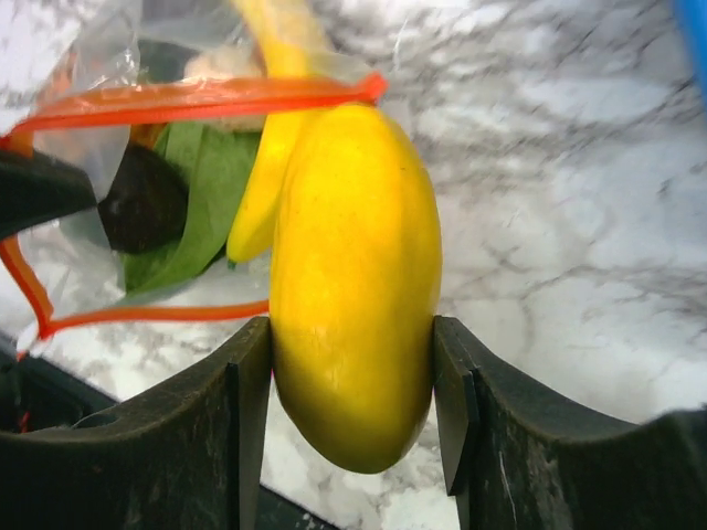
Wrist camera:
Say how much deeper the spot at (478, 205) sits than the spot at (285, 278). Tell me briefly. 5.7 inches behind.
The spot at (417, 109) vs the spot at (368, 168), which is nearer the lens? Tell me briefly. the spot at (368, 168)
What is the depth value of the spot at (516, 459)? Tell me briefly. That's 2.6 inches.
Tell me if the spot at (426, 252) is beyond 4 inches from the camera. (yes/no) Yes.
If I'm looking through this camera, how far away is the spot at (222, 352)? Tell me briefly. 4.5 inches from the camera.
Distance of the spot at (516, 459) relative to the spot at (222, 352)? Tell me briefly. Best guess: 2.8 inches.
